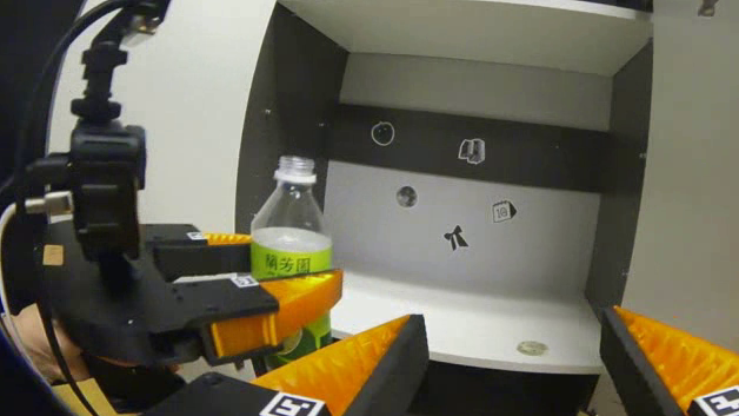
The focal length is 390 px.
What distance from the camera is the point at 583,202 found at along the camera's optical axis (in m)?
0.54

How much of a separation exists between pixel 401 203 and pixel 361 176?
0.294ft

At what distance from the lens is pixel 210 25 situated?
1.091ft

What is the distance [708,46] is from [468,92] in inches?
17.17

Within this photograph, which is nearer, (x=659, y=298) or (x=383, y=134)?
(x=659, y=298)

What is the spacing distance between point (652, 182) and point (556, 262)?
0.34 m

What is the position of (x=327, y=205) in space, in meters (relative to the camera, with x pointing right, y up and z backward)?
(-0.078, 0.003, -0.701)

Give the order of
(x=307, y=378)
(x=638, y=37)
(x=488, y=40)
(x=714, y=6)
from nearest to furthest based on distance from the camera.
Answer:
(x=307, y=378), (x=714, y=6), (x=638, y=37), (x=488, y=40)

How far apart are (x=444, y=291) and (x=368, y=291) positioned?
12.3 cm

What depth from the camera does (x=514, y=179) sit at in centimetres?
57.3

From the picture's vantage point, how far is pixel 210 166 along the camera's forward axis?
406mm

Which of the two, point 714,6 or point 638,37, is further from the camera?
point 638,37

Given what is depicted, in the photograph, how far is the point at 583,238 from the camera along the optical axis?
0.55 metres

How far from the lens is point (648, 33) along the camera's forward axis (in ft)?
0.95

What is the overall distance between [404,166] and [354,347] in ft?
1.74

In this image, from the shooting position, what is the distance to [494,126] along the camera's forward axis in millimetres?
571

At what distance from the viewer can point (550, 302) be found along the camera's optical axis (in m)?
0.54

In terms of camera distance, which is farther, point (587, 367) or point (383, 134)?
point (383, 134)

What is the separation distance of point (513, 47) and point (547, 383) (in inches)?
26.38

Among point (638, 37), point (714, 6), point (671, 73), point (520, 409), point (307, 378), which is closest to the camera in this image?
point (307, 378)

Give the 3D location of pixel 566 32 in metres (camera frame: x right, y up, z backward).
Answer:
(0.226, 0.240, -0.357)

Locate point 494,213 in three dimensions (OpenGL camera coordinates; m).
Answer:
(0.205, -0.013, -0.594)

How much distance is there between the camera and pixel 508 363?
37.8cm
